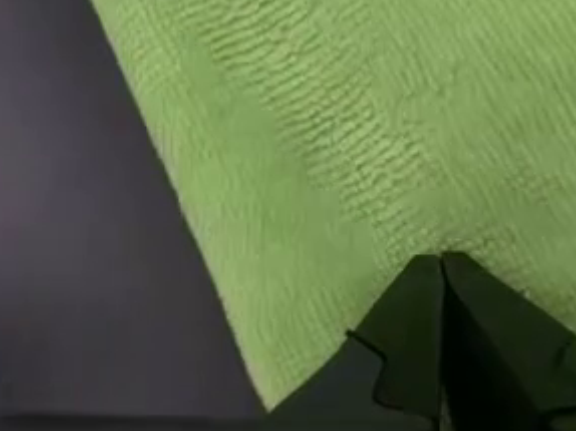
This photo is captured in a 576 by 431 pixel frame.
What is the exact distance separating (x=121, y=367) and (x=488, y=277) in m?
0.077

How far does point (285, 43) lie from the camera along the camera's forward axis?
0.367 feet

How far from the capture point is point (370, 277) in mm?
108

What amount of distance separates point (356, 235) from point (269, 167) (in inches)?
0.76

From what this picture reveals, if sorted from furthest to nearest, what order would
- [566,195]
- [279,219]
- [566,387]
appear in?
[279,219]
[566,195]
[566,387]

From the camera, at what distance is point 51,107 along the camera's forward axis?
13.5 centimetres

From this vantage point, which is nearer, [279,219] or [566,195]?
[566,195]

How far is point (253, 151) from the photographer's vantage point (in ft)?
0.377

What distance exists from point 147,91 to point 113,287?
0.130 feet

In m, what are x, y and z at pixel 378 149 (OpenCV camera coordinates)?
(0.015, -0.011, 0.107)

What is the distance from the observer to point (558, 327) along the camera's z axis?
7.4 centimetres

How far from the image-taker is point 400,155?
10.5 centimetres

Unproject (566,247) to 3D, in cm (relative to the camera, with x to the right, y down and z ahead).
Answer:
(4.2, 0.5, 9.5)

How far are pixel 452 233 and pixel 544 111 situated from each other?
0.079 feet

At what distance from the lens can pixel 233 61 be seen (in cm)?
11.5

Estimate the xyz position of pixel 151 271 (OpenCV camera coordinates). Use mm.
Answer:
(-26, 10, 130)

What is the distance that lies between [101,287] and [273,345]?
4.0cm

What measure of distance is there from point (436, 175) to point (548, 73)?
24 millimetres

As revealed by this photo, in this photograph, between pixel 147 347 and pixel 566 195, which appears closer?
pixel 566 195

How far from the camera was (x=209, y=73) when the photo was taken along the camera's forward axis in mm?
116

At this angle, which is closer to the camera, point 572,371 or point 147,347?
point 572,371

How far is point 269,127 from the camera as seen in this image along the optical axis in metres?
0.114

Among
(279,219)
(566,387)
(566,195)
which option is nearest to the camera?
(566,387)
